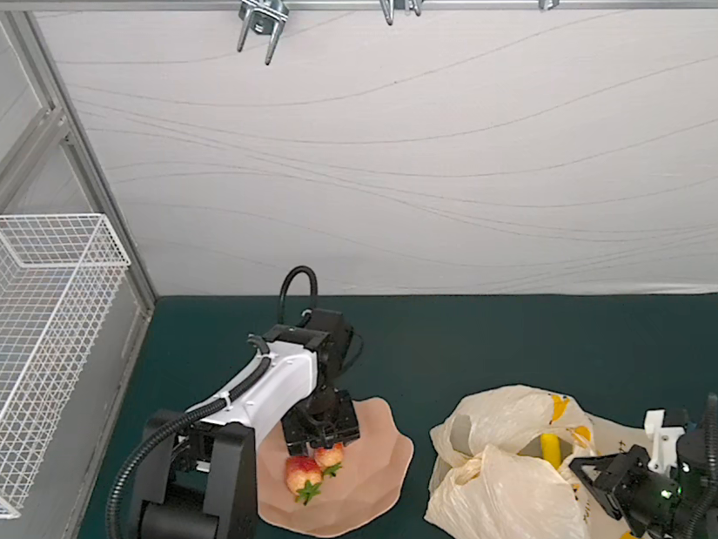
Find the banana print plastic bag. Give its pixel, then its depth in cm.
(505, 481), 76.4 cm
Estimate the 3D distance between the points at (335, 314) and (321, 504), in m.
0.304
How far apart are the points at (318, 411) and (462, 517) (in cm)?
23.0
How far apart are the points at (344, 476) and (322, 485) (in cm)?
3.7
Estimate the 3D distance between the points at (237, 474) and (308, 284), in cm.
40.0
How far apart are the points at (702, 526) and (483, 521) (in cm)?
27.3
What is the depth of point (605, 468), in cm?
76.4
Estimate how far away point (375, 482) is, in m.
0.970
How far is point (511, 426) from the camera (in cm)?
93.0
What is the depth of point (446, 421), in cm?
99.7
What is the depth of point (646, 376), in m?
1.128
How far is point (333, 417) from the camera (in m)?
0.857
